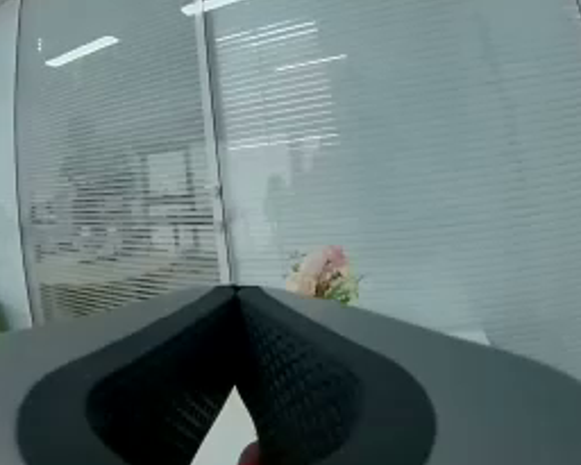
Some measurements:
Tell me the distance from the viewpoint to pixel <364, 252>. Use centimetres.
Roughly 95 centimetres.

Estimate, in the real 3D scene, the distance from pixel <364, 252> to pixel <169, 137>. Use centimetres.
Roughly 70 centimetres.

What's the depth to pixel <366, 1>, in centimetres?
Roughly 79 centimetres.

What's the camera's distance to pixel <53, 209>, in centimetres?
Roughly 127 centimetres.

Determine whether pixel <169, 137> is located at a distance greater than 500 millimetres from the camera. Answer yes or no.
Yes.

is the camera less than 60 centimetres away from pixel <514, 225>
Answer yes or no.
No.

